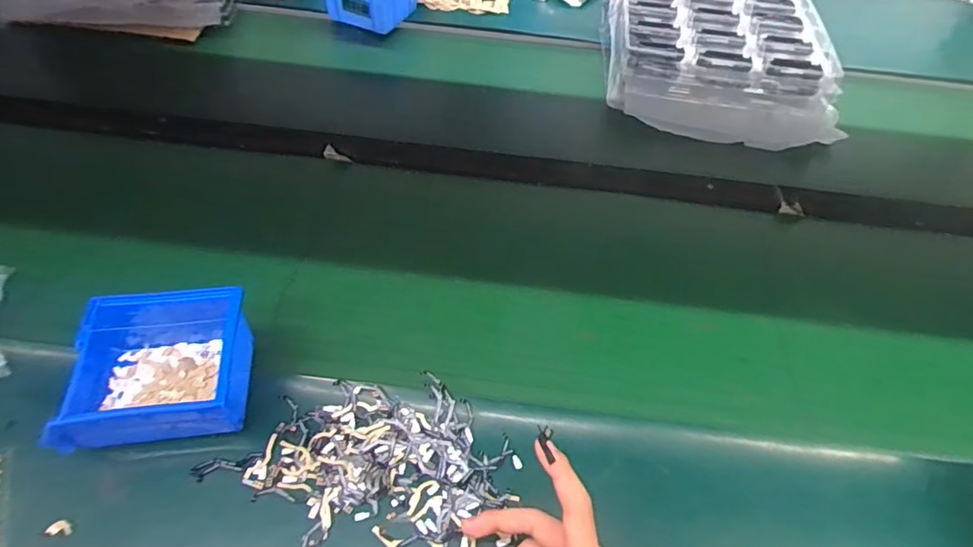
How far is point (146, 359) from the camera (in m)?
0.423
